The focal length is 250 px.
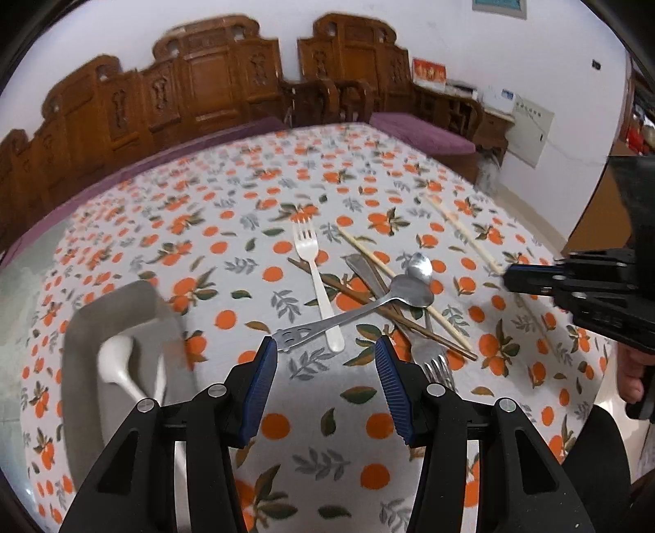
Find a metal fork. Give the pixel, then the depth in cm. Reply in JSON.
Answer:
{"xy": [438, 361], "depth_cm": 17.5}

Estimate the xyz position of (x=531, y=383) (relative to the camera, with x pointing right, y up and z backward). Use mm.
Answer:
(200, -102, -168)

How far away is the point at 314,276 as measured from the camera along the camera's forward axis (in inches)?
9.71

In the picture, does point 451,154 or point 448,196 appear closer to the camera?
point 448,196

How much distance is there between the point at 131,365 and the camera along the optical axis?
0.169 metres

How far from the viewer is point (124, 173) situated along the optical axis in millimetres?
758

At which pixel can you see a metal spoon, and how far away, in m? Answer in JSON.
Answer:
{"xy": [409, 291], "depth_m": 0.226}

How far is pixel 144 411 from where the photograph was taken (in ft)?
0.190

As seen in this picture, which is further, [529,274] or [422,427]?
[529,274]

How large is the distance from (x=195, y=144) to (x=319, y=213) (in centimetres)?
92.1

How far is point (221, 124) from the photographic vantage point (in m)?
0.942

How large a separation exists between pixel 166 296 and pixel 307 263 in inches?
6.27

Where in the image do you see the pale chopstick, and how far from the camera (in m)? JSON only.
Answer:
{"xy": [462, 229], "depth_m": 0.314}

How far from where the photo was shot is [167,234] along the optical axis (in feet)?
0.978

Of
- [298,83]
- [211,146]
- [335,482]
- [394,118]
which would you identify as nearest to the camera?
[335,482]

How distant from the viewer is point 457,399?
6.9cm

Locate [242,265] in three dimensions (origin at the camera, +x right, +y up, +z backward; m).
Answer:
(-0.091, 0.014, -0.260)

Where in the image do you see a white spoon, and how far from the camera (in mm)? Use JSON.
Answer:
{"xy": [118, 365], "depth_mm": 153}

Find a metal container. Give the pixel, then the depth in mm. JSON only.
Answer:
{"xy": [122, 304], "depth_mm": 175}

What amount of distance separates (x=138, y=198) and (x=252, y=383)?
1.604ft

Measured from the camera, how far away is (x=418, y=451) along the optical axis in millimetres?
144

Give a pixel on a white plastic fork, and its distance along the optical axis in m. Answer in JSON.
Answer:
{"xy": [312, 278], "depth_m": 0.250}

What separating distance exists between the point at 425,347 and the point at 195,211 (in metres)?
0.348
